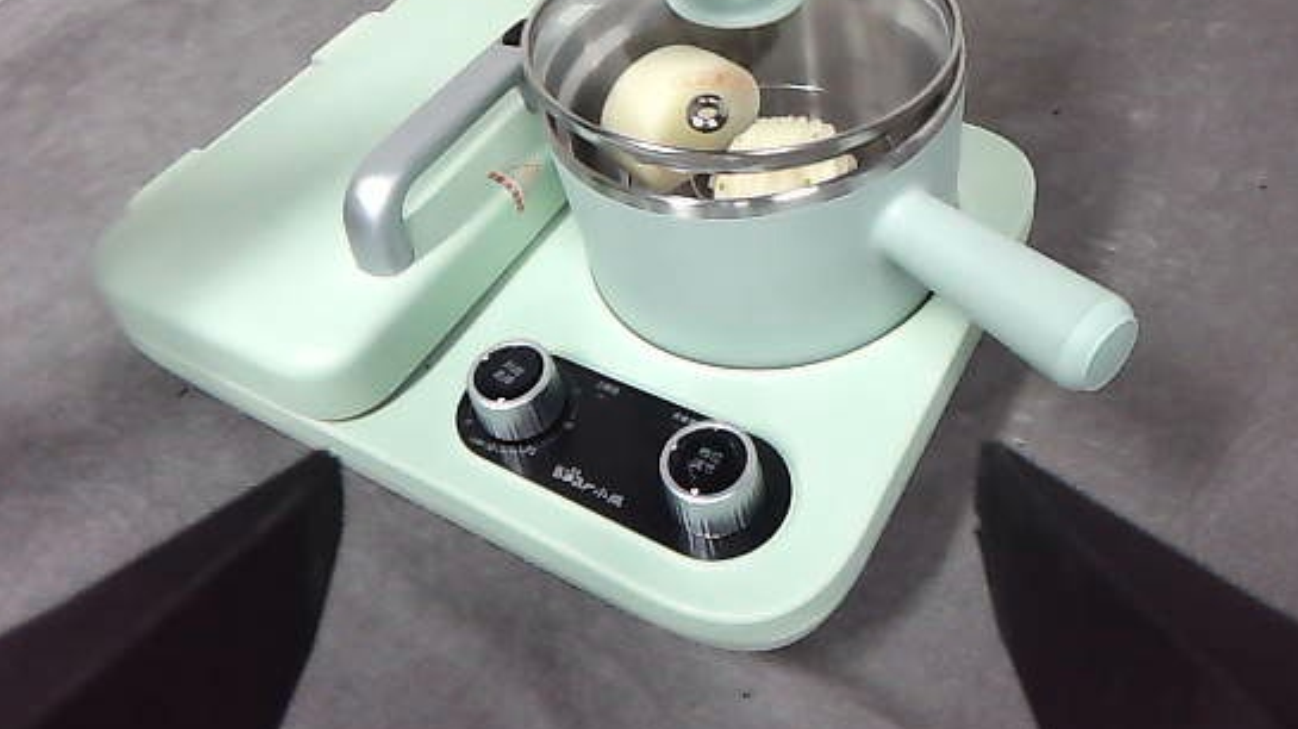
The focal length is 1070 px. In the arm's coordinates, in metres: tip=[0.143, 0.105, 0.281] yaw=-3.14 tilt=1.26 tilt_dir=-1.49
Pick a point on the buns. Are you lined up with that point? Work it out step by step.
Buns: at (710, 122)
Where the gripper would land, going straight down: below the picture
Gap right in the picture ≈ -0.009 m
Gap up in the picture ≈ 0.264 m
Picture right, in the arm's axes = (cos(yaw), sin(yaw)) = (cos(-3.14), sin(-3.14)) = (-1.000, -0.002)
Picture up, in the arm's axes = (-sin(yaw), cos(yaw)) = (0.002, -1.000)
Move = gap right × picture right + gap up × picture up = -0.009 × (-1.000, -0.002) + 0.264 × (0.002, -1.000) = (0.010, -0.264) m
Target = tip + move = (0.143, 0.105) + (0.010, -0.264) = (0.153, -0.159) m
Distance to move = √(0.010² + (-0.264)²) = 0.264 m
Lined up (within 0.02 m)? 0.264 ≥ 0.02, so no
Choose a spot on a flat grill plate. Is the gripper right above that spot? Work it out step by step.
Flat grill plate: at (284, 232)
Where the gripper would land, going straight down: below the picture
Gap right in the picture ≈ -0.194 m
Gap up in the picture ≈ 0.268 m
Picture right, in the arm's axes = (cos(yaw), sin(yaw)) = (cos(-3.14), sin(-3.14)) = (-1.000, -0.002)
Picture up, in the arm's axes = (-sin(yaw), cos(yaw)) = (0.002, -1.000)
Move = gap right × picture right + gap up × picture up = -0.194 × (-1.000, -0.002) + 0.268 × (0.002, -1.000) = (0.195, -0.268) m
Target = tip + move = (0.143, 0.105) + (0.195, -0.268) = (0.338, -0.163) m
Distance to move = √(0.195² + (-0.268)²) = 0.331 m
Lined up (within 0.02 m)? 0.331 ≥ 0.02, so no
